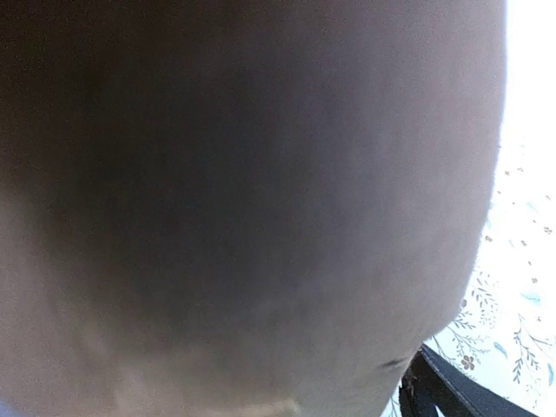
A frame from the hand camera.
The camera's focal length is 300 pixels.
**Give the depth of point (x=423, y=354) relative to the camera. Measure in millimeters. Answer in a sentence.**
It's roughly 77 millimeters from the lens.

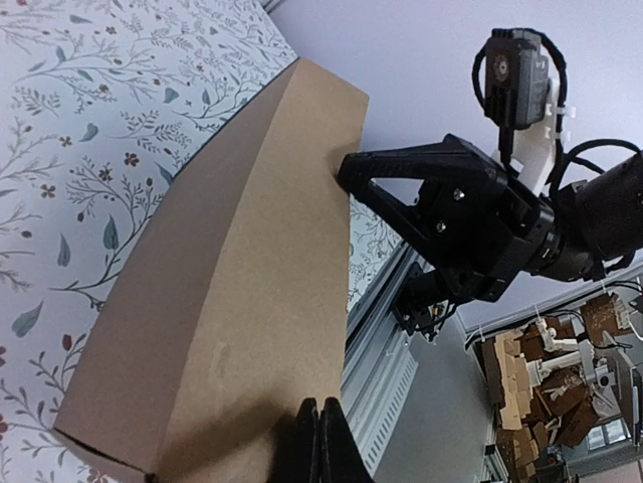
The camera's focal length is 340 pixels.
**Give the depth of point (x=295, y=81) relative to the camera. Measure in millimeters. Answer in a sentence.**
It's roughly 195 millimeters from the lens.

